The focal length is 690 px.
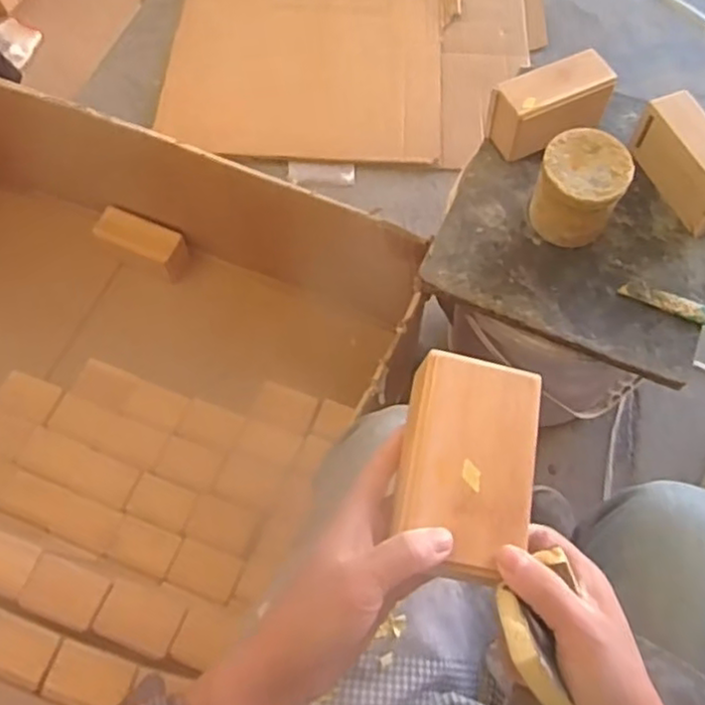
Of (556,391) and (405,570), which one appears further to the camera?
(556,391)

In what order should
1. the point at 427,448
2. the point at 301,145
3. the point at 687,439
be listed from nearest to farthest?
the point at 427,448 < the point at 687,439 < the point at 301,145

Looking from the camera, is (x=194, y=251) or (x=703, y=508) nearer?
(x=703, y=508)

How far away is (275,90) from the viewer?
122.0 centimetres

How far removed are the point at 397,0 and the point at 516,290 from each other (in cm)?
84.5

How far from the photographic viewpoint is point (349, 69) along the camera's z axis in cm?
121.1

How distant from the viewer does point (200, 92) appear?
1215 mm

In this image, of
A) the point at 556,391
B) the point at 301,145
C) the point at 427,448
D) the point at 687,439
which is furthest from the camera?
the point at 301,145

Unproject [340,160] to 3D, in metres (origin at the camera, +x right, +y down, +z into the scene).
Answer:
(-0.020, -0.330, 1.156)

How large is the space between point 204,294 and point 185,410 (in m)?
0.258

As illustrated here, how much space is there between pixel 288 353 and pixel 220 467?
0.840 feet

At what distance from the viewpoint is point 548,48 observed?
1.187 m

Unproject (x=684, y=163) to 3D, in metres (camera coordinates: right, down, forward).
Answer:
(0.324, -0.185, 0.631)

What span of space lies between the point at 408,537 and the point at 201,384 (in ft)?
2.593

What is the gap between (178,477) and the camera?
2.889 feet

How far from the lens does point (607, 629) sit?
37.6 cm

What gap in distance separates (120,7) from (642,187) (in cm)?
107.2

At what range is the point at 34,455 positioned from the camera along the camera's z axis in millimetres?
901

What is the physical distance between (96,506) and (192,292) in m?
0.368

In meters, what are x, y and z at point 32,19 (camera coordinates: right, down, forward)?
(-0.594, -0.625, 1.289)

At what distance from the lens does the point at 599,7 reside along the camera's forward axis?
4.014 ft

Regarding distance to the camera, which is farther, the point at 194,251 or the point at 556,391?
the point at 194,251

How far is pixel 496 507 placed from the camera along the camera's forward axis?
0.404 metres
